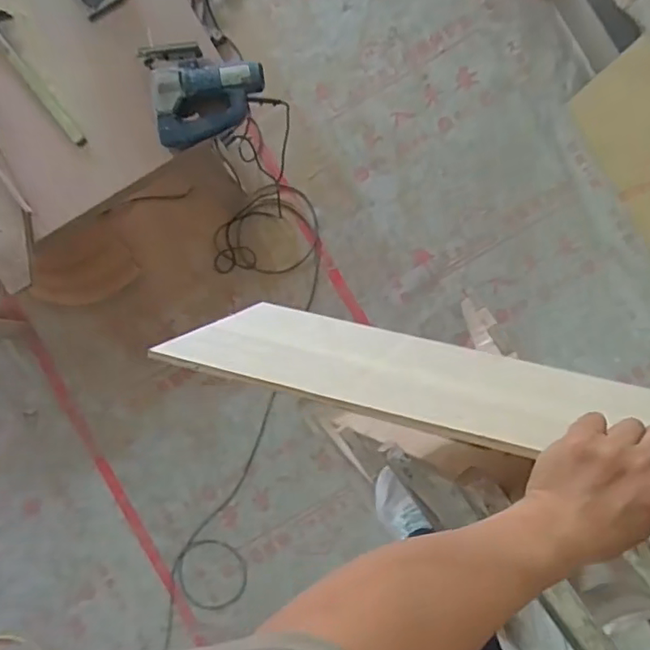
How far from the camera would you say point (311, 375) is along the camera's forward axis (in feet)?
1.751

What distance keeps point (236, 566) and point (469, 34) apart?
1960mm

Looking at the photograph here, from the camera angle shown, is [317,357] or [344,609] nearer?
[344,609]

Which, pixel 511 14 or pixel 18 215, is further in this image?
pixel 511 14

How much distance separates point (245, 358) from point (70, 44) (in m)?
1.101

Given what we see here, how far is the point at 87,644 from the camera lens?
1.936 metres

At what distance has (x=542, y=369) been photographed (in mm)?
650

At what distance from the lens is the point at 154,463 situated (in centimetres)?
197.5

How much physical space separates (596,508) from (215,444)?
1.696 meters

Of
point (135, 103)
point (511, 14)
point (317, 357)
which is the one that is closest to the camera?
point (317, 357)

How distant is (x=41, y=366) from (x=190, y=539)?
0.796m

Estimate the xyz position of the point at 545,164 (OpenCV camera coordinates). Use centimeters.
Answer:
(73.0, -53.4, 189.8)

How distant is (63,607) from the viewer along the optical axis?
1919 millimetres

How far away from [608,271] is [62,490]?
1983 mm

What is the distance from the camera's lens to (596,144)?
183.1 centimetres

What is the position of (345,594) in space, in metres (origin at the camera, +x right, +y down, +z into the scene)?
(0.011, 0.146, 0.310)

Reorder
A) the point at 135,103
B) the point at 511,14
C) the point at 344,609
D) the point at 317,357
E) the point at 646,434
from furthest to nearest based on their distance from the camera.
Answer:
the point at 511,14 → the point at 135,103 → the point at 317,357 → the point at 646,434 → the point at 344,609

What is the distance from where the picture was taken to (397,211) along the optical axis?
1971 millimetres

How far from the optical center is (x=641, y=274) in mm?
1858

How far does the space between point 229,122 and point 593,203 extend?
4.110 ft

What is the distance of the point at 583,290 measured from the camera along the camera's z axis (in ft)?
6.258

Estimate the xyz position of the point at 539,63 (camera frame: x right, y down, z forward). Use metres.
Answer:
(0.703, -0.857, 1.875)

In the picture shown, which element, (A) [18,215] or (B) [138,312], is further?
(B) [138,312]
